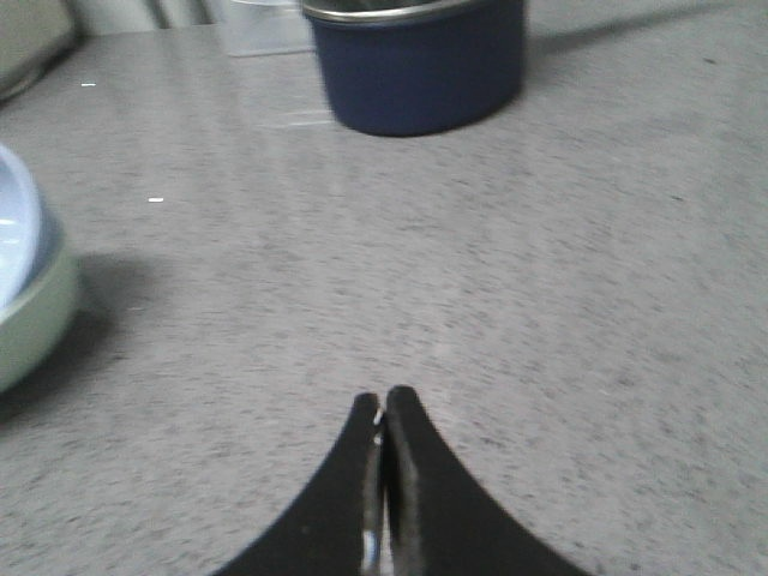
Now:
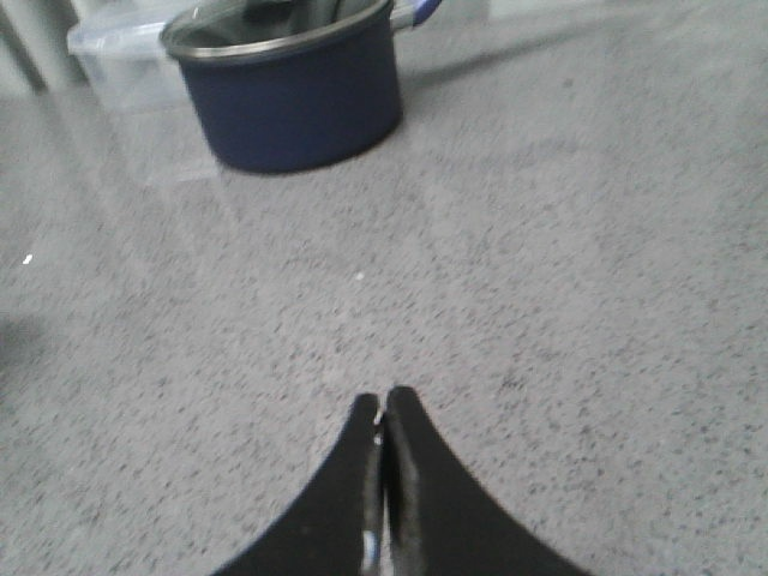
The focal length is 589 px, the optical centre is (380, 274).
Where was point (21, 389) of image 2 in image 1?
[208, 255]
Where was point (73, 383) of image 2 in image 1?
[253, 254]
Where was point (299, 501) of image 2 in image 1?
on the gripper
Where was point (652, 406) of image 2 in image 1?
out of view
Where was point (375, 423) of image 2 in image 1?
on the gripper
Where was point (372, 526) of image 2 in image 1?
on the gripper
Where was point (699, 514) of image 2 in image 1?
out of view
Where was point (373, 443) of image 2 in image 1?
on the gripper
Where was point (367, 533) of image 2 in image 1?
on the gripper
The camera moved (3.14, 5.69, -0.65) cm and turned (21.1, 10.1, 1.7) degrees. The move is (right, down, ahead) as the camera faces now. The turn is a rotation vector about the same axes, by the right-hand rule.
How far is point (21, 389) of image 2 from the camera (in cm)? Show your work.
Match in image 1: (208, 255)
Lens distortion: small
Without the rotation = (208, 255) rotated by (-21.1, -10.1, -1.7) degrees = (74, 495)
Shift in y = 495 - 389 = 106 px
Pixels from centre = 495 - 274 = 221 px
Depth = (focal length * move down - pixels from centre * move ahead) / shift = (589 * 5.69 - 221 * (-0.65)) / 106 = (3351.41 - (-143.65)) / 106 = 3495.06 / 106 = 33.0 cm
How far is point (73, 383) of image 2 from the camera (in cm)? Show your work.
Match in image 1: (253, 254)
Lens distortion: small
Without the rotation = (253, 254) rotated by (-21.1, -10.1, -1.7) degrees = (129, 491)
Shift in y = 491 - 383 = 108 px
Pixels from centre = 491 - 274 = 217 px
Depth = (focal length * move down - pixels from centre * move ahead) / shift = (589 * 5.69 - 217 * (-0.65)) / 108 = (3351.41 - (-141.05)) / 108 = 3492.46 / 108 = 32.3 cm
